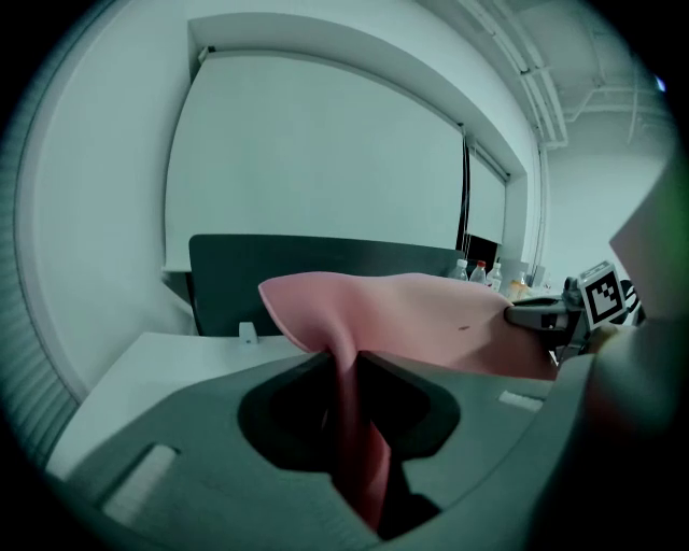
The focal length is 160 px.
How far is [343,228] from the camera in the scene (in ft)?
1.814

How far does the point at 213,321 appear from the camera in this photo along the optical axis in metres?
0.313

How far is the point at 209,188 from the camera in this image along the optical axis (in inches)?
14.61

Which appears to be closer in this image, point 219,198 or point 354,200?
point 219,198

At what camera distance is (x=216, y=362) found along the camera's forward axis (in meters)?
0.265

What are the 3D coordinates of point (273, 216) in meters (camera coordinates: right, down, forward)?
(-0.220, -0.172, 0.465)

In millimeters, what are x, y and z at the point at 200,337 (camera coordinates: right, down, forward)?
(-366, 165, 316)

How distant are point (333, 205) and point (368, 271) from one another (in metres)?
0.271

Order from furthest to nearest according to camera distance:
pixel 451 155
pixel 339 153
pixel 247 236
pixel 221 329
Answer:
pixel 451 155 → pixel 339 153 → pixel 221 329 → pixel 247 236

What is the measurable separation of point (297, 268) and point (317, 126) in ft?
1.583

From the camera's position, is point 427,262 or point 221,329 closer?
point 221,329

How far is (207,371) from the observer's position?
23.4cm

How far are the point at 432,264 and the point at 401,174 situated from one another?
382 millimetres

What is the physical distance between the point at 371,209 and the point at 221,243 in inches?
19.11

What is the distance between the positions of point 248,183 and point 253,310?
0.372 meters

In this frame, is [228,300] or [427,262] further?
[427,262]

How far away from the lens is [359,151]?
0.495 metres

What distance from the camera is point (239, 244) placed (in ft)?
0.952

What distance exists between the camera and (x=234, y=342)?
0.331 meters

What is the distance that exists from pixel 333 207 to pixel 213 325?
0.486m

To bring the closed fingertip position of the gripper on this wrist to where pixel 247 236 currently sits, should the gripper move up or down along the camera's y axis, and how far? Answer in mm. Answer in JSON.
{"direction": "up", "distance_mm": 125}

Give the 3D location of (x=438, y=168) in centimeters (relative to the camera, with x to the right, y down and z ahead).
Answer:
(44.2, -49.3, 62.9)

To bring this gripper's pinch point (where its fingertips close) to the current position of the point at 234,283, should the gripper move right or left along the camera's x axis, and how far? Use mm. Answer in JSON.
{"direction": "left", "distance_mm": 244}

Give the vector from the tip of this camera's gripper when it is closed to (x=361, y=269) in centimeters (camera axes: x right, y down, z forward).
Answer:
(3.1, -6.0, 28.3)

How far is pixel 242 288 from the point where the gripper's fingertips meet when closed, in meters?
0.308

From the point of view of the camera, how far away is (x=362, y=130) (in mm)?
476

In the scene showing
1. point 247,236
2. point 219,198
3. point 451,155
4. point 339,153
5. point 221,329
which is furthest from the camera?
point 451,155
